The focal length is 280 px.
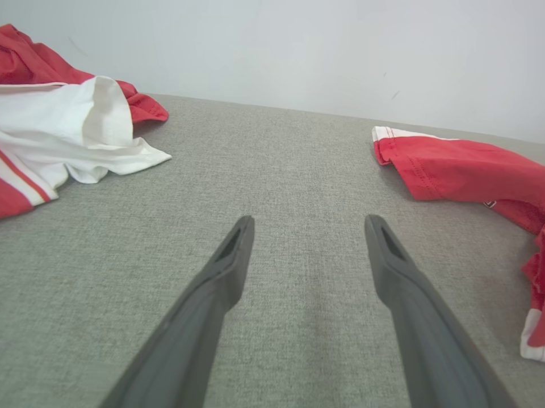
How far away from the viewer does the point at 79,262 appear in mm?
164

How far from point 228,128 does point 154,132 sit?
0.239 ft

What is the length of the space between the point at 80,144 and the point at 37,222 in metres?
0.057

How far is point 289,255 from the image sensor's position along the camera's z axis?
171mm

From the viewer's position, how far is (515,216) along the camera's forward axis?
20.3 centimetres

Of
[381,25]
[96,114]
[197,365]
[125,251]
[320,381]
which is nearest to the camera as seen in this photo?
[197,365]

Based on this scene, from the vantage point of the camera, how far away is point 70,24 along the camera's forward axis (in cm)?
49.2

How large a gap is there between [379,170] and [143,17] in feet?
1.575

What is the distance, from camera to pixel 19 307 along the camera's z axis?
14.4cm

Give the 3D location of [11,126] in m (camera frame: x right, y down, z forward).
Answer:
(-0.168, -0.050, 0.190)

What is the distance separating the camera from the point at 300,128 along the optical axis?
0.319 metres

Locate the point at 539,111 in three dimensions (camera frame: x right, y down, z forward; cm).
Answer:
(57.6, -20.4, 51.5)

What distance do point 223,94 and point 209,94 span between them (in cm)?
2.7

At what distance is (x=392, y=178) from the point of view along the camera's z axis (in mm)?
244

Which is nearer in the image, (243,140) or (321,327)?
(321,327)

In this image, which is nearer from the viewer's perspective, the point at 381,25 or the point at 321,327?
the point at 321,327

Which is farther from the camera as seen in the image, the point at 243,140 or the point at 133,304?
the point at 243,140

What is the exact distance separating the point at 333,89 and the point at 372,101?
0.084 metres

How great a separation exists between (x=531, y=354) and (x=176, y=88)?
2.003ft

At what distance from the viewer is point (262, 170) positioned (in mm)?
240

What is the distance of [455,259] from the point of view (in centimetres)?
17.4

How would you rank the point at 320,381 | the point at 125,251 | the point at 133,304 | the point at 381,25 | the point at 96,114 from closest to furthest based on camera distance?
the point at 320,381 < the point at 133,304 < the point at 125,251 < the point at 96,114 < the point at 381,25

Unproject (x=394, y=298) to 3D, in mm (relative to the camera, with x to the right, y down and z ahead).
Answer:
(35, 28, 75)
